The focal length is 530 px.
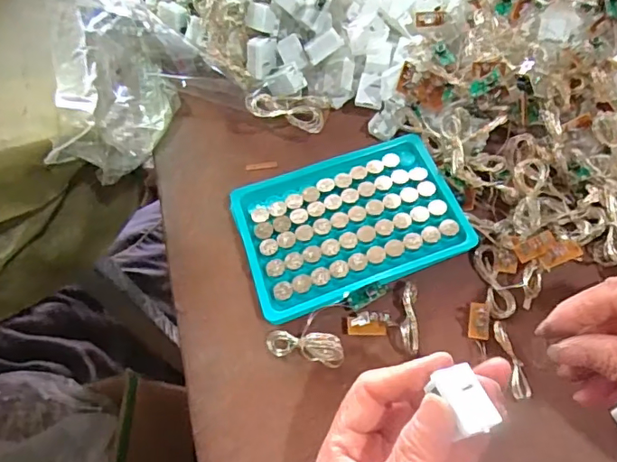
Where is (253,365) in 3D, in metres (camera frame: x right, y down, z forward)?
(-0.031, 0.077, 0.303)

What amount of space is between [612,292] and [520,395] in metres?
0.082

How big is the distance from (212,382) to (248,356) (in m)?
0.024

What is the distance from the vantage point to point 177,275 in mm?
340

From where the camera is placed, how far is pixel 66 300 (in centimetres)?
76.0

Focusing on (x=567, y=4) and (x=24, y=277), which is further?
(x=24, y=277)

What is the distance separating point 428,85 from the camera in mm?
363

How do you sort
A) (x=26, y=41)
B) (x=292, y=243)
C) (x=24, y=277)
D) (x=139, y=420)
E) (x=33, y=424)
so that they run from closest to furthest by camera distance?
(x=292, y=243) → (x=26, y=41) → (x=24, y=277) → (x=139, y=420) → (x=33, y=424)

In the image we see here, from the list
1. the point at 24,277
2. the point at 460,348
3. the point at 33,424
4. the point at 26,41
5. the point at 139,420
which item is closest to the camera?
the point at 460,348

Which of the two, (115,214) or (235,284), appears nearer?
(235,284)

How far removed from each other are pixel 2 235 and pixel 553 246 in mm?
402

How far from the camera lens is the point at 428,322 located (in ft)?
0.990

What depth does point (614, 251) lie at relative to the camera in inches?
11.51

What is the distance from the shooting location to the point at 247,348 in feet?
1.014

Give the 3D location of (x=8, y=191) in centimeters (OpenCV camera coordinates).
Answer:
(-20.4, -2.7, 36.9)

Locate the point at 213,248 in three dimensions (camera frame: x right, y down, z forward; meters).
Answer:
(-0.061, 0.011, 0.347)

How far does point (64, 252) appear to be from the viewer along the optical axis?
47.3 centimetres

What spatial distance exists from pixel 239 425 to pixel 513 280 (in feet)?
0.583

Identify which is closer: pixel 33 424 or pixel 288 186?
pixel 288 186

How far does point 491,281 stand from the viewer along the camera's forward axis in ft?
1.005

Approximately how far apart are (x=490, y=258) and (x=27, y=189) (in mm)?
314

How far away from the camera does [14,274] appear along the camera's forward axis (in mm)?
458

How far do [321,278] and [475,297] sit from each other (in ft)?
0.301
